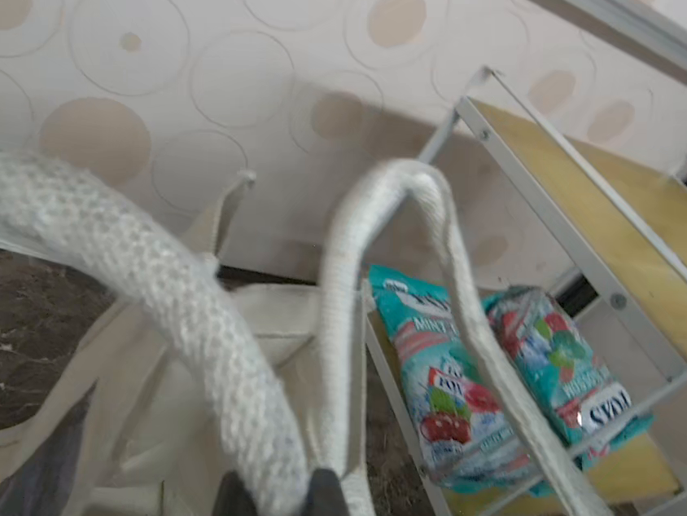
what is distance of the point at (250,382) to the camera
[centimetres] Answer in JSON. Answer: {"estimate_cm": 8.2}
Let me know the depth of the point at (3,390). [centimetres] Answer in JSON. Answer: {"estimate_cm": 41.7}
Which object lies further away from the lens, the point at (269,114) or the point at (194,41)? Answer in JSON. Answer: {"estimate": "point at (269,114)"}
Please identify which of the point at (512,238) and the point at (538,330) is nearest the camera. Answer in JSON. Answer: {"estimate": "point at (538,330)"}
